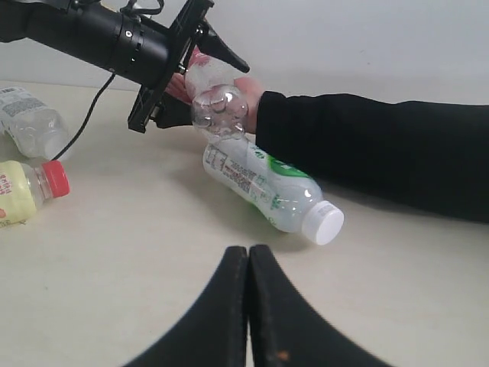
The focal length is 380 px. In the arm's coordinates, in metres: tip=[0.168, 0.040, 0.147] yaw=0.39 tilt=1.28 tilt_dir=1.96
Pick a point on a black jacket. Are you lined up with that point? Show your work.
Black jacket: at (416, 154)
Where the gripper would land if it went straight down: below the image
Error right in the image ≈ 0.188 m
Error up in the image ≈ 0.252 m
Image right, in the arm's axes = (cos(yaw), sin(yaw)) = (cos(0.39), sin(0.39)) = (0.925, 0.380)
Image up, in the arm's axes = (-sin(yaw), cos(yaw)) = (-0.380, 0.925)
Move = error right × image right + error up × image up = 0.188 × (0.925, 0.380) + 0.252 × (-0.380, 0.925) = (0.078, 0.305) m
Target = tip + move = (0.168, 0.040) + (0.078, 0.305) = (0.246, 0.345) m
Length of the move = √(0.078² + 0.305²) = 0.315 m
Lined up (within 0.02 m)? 0.315 ≥ 0.02, so no
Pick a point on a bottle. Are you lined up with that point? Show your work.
Bottle: at (26, 186)
Where the gripper would land if it went straight down: below the image
Error right in the image ≈ -0.216 m
Error up in the image ≈ 0.223 m
Image right, in the arm's axes = (cos(yaw), sin(yaw)) = (cos(0.39), sin(0.39)) = (0.925, 0.380)
Image up, in the arm's axes = (-sin(yaw), cos(yaw)) = (-0.380, 0.925)
Move = error right × image right + error up × image up = -0.216 × (0.925, 0.380) + 0.223 × (-0.380, 0.925) = (-0.285, 0.124) m
Target = tip + move = (0.168, 0.040) + (-0.285, 0.124) = (-0.117, 0.164) m
Length of the move = √((-0.285)² + 0.124²) = 0.311 m
Lined up (within 0.02 m)? 0.311 ≥ 0.02, so no
